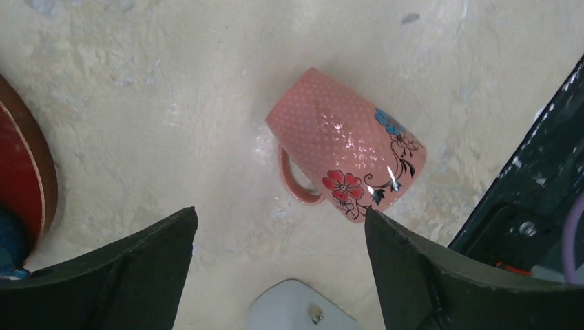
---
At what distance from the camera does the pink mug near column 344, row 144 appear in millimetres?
About 195mm

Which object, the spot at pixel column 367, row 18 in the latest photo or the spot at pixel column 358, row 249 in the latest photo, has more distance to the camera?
The spot at pixel column 358, row 249 in the latest photo

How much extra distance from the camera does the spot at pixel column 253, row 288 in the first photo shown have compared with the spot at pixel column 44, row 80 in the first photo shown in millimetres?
About 79mm

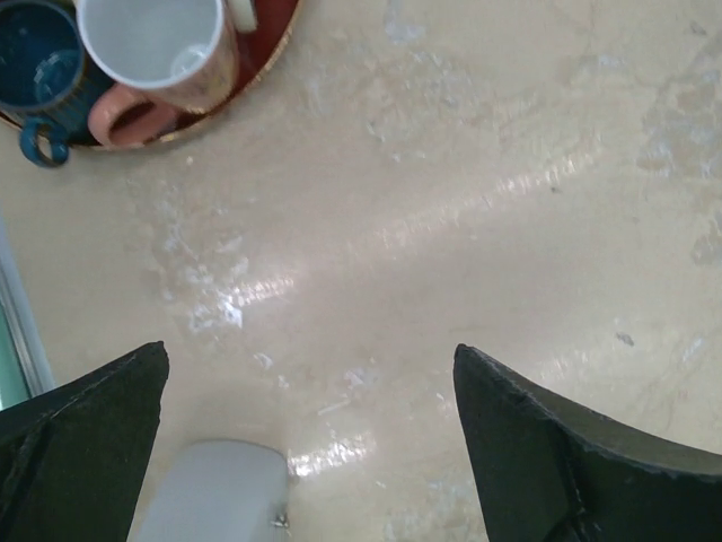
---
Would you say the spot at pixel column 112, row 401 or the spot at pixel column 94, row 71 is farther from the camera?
The spot at pixel column 94, row 71

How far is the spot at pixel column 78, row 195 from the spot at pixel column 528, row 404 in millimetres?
About 383mm

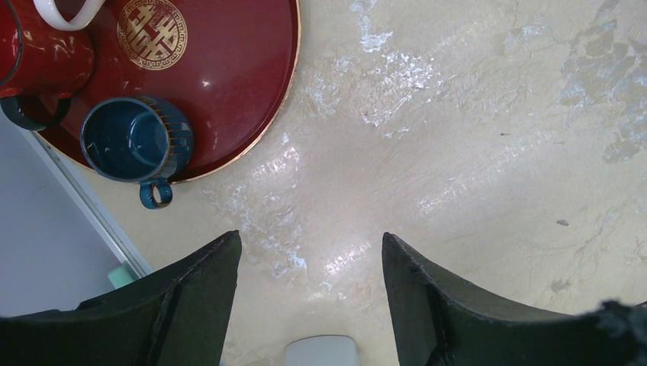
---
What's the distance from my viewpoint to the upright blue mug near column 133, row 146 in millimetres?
About 336mm

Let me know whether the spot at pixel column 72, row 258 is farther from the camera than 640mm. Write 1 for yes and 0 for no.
0

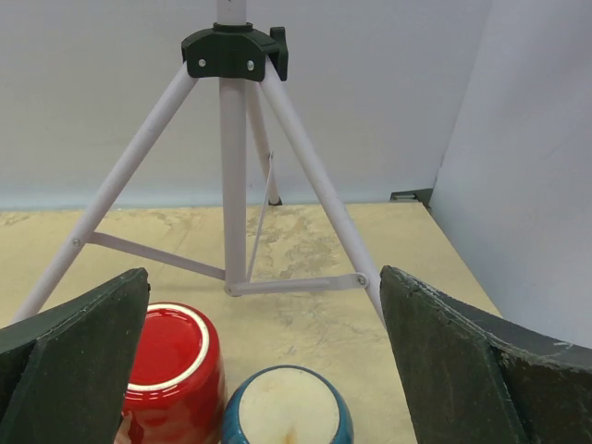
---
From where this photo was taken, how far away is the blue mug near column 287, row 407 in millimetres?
About 248mm

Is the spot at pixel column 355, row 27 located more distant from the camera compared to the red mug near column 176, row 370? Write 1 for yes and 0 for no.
1

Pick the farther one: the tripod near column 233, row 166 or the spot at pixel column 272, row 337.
The spot at pixel column 272, row 337

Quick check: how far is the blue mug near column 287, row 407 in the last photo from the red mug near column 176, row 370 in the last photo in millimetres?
About 73mm

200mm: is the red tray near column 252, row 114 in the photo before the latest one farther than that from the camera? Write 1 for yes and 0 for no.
1

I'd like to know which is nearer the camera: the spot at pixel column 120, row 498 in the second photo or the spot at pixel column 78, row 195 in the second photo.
The spot at pixel column 120, row 498 in the second photo

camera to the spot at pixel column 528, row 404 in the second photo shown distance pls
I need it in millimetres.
About 97mm

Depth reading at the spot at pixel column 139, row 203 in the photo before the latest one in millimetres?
About 365mm

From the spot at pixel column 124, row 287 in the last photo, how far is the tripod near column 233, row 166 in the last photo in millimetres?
About 193mm

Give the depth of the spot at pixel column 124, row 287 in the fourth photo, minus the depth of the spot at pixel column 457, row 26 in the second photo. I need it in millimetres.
-257mm

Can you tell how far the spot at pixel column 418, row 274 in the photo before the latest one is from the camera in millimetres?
About 95mm

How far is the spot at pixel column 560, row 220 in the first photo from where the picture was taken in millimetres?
About 281mm

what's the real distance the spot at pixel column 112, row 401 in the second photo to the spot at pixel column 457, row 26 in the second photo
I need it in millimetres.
About 367mm

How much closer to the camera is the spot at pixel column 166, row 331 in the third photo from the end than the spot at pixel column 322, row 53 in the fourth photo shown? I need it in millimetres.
98mm

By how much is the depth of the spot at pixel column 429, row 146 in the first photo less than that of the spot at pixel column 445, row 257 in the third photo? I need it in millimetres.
107mm

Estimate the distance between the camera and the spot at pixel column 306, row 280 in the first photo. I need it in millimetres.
About 330mm

